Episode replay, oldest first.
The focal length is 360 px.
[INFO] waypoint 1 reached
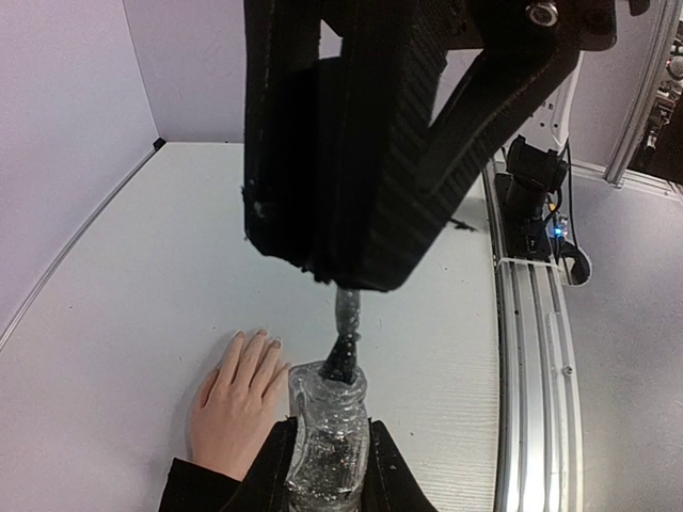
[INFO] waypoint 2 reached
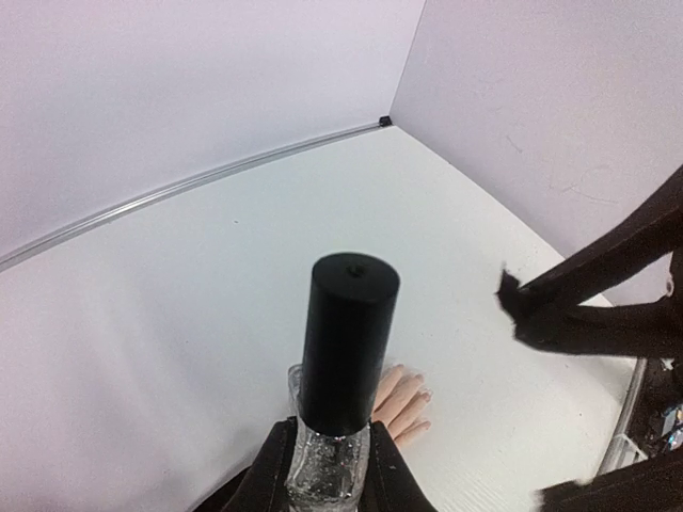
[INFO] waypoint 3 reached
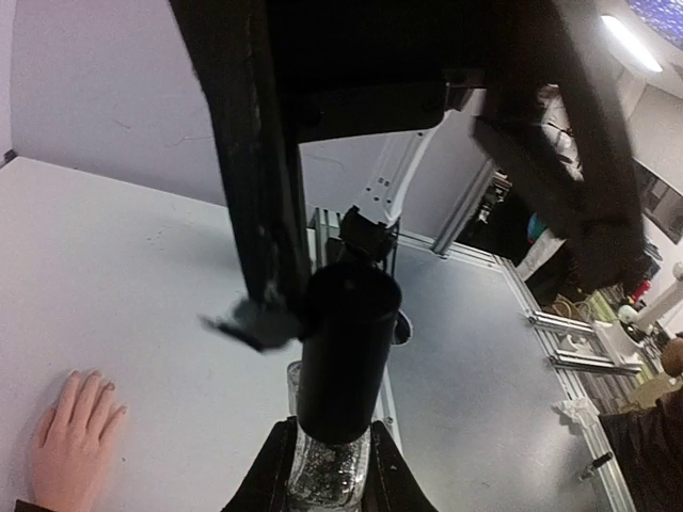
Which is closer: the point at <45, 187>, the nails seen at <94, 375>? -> The nails seen at <94, 375>
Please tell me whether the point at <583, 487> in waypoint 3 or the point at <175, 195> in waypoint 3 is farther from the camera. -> The point at <175, 195> in waypoint 3
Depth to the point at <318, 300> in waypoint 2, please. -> Approximately 0.058 metres
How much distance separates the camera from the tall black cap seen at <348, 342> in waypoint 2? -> Approximately 0.058 metres
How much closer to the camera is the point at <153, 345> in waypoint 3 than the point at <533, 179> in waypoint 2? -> 0.218 metres
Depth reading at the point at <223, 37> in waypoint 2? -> Approximately 0.442 metres
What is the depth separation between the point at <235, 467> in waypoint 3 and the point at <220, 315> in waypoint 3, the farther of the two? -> Approximately 0.161 metres
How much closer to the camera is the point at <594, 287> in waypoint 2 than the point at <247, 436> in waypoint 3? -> 0.288 metres
